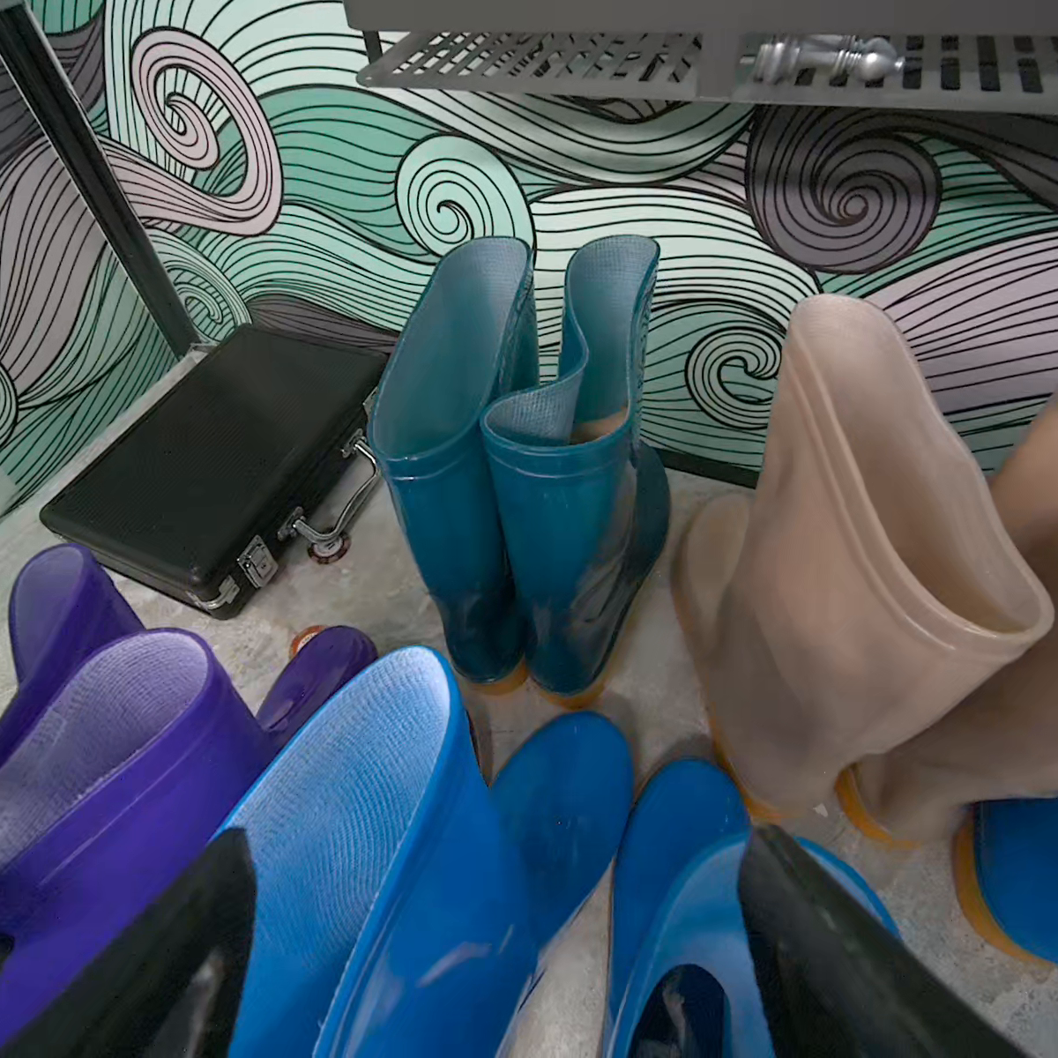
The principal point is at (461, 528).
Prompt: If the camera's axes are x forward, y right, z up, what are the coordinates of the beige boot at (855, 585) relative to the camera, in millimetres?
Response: (212, 132, -21)

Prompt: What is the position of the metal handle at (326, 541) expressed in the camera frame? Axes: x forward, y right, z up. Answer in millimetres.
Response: (552, -146, -15)

